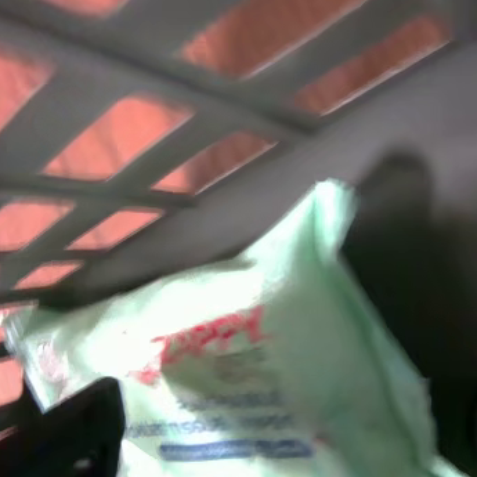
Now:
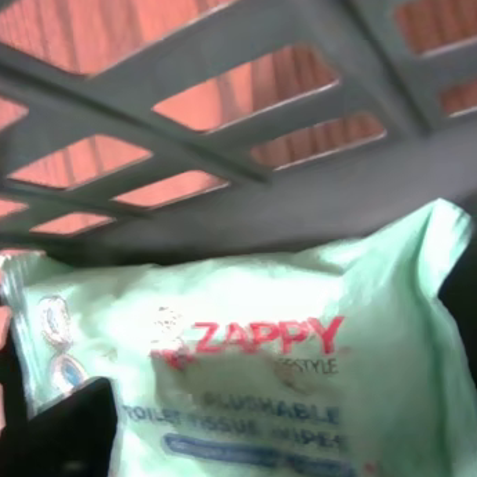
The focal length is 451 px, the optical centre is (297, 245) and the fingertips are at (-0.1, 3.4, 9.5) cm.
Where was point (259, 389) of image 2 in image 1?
[215, 387]
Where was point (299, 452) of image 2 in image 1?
[262, 438]
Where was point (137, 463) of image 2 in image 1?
out of view
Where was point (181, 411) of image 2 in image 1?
[164, 421]
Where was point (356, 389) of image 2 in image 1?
[288, 369]
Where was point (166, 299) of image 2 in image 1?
[127, 323]
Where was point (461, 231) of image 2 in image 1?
[345, 203]
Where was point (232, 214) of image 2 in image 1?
[178, 239]
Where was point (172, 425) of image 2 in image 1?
[161, 435]
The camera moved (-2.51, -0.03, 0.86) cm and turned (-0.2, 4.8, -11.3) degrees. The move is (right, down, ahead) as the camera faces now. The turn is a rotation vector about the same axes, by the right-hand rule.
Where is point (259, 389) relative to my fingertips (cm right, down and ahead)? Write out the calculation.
In image 1: (215, 387)
Lens distortion: small
Without the rotation = (215, 387) rotated by (0.2, -4.8, 11.3) degrees = (149, 365)
Disparity in x = 149 − 259 = -110 px
Pixels from centre = 149 − 297 = -148 px
Depth = (focal length × move right − pixels from centre × move ahead) / disparity = (451 × (-2.51) − (-148) × 0.86) / (-110) = (-1132.01 − (-127.28)) / (-110) = -1004.73 / (-110) = 9.1 cm
Right of the camera = (x − centre x) × depth / focal length = (259 − 297) × 9.1 / 451 = -0.8 cm
Down from the camera = (y − centre y) × depth / focal length = (389 − 245) × 9.1 / 451 = 2.9 cm
Offset = (right, down, depth) − fingertips = (-0.8, 2.9, 9.1) − (-0.1, 3.4, 9.5) = (-0.7, -0.5, -0.4) cm
Between the fingers? yes
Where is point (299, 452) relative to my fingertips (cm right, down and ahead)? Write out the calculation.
In image 1: (262, 438)
Lens distortion: small
Without the rotation = (262, 438) rotated by (0.2, -4.8, 11.3) degrees = (186, 424)
Disparity in x = 186 − 299 = -113 px
Pixels from centre = 186 − 297 = -111 px
Depth = (focal length × move right − pixels from centre × move ahead) / disparity = (451 × (-2.51) − (-111) × 0.86) / (-113) = (-1132.01 − (-95.46)) / (-113) = -1036.55 / (-113) = 9.2 cm
Right of the camera = (x − centre x) × depth / focal length = (299 − 297) × 9.2 / 451 = 0.0 cm
Down from the camera = (y − centre y) × depth / focal length = (452 − 245) × 9.2 / 451 = 4.2 cm
Offset = (right, down, depth) − fingertips = (0.0, 4.2, 9.2) − (-0.1, 3.4, 9.5) = (0.1, 0.8, -0.3) cm
Between the fingers? yes
